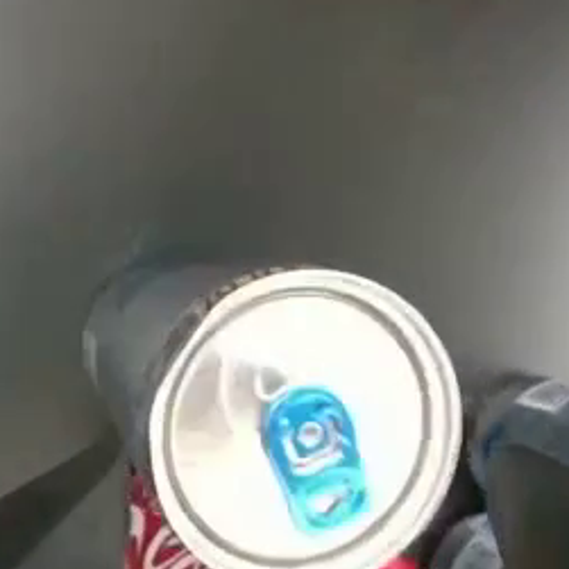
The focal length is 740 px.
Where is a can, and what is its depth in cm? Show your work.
Pixel: (270, 370)
Edges: (121, 429), (461, 429)
Span in the image = 461 - 121 = 340 px
True span: about 5.6 cm
Distance from the camera = focal length * true span / span in the image = 740 * 5.6 / 340 = 12.2 cm
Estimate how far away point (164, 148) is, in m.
0.237
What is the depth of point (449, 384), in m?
0.121
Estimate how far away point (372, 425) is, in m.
0.118
